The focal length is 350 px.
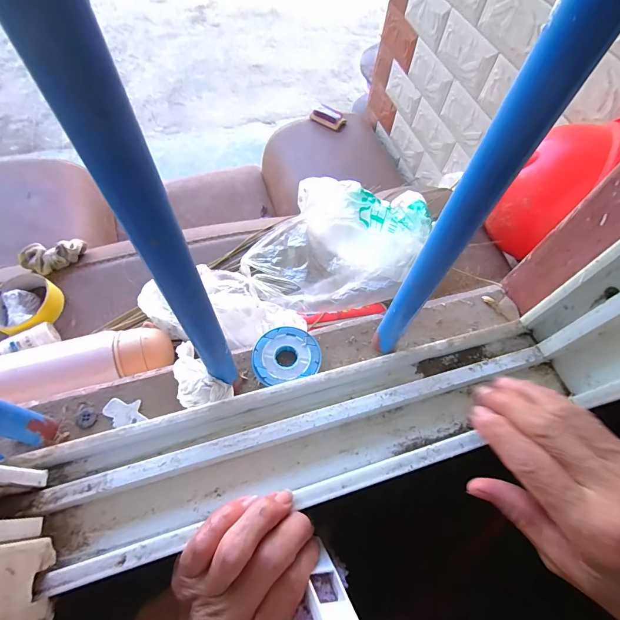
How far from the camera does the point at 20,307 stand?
0.48 m

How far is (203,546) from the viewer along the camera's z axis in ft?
0.64

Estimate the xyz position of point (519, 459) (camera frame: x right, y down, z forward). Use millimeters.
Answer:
(116, 83, 194)

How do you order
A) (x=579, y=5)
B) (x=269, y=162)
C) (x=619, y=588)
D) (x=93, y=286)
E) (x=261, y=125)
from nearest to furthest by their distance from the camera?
1. (x=579, y=5)
2. (x=619, y=588)
3. (x=93, y=286)
4. (x=269, y=162)
5. (x=261, y=125)

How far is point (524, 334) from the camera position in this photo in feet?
1.03

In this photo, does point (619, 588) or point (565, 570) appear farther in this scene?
point (565, 570)

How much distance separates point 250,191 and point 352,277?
40.06 inches

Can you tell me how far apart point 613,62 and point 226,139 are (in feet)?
7.08

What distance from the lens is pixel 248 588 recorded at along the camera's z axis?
7.41 inches

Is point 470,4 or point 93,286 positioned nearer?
point 93,286

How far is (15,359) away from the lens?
39.6 cm

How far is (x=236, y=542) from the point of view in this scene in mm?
187

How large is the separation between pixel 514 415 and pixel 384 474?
90mm

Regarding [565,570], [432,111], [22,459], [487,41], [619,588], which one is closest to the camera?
[619,588]

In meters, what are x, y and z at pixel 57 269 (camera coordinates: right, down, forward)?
(-0.377, -0.060, 0.524)

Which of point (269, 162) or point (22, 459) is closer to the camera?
point (22, 459)

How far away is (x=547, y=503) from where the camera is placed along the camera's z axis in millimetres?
184

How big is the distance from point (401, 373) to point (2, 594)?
267 mm

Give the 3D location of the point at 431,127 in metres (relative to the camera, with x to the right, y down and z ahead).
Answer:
(0.342, -0.513, 0.988)

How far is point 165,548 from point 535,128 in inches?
10.98

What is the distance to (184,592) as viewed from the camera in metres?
0.20

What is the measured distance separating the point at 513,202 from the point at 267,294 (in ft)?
1.28

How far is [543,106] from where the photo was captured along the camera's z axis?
123 mm
